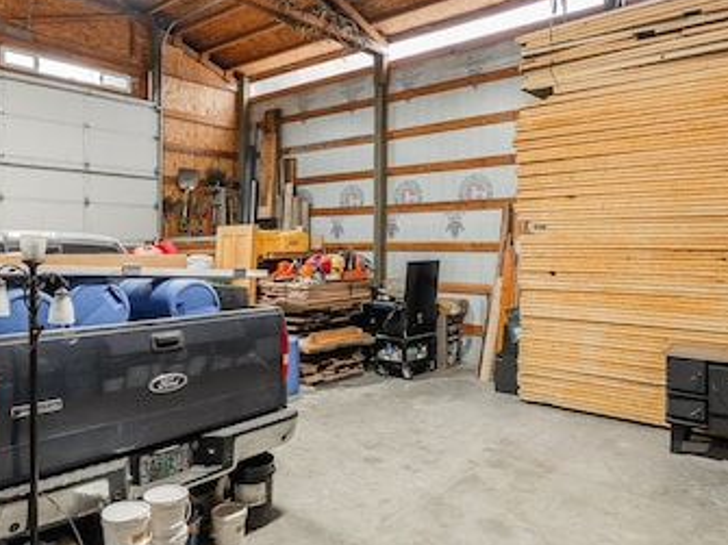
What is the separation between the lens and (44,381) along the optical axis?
2.27 m

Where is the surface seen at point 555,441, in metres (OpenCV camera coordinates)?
(1.67, 1.48, 4.99)

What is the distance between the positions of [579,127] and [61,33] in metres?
8.05

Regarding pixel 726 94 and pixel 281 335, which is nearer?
pixel 281 335

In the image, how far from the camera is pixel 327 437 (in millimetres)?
5096

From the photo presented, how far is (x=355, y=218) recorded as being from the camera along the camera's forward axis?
32.4 feet

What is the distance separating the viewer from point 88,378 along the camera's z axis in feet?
7.87

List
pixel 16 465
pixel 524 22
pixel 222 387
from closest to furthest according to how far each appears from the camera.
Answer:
pixel 16 465, pixel 222 387, pixel 524 22

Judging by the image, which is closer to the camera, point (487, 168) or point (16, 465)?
point (16, 465)

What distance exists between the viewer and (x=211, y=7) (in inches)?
370

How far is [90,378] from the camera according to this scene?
7.89 ft

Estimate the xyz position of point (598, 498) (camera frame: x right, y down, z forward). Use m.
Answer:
(1.58, 1.52, 3.85)

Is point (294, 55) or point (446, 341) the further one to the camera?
point (294, 55)

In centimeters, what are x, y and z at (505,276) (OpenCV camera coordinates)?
(192, 5, 770)

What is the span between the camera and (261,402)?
3231mm

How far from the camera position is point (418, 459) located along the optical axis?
4569mm

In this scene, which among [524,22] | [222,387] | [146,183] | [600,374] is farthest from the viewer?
[146,183]

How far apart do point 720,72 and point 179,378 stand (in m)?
5.08

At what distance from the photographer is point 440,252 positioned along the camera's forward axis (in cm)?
881

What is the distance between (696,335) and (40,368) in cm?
510

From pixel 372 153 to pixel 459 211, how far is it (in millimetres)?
1987

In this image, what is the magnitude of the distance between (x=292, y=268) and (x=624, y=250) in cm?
430

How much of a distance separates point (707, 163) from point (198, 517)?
4936 millimetres
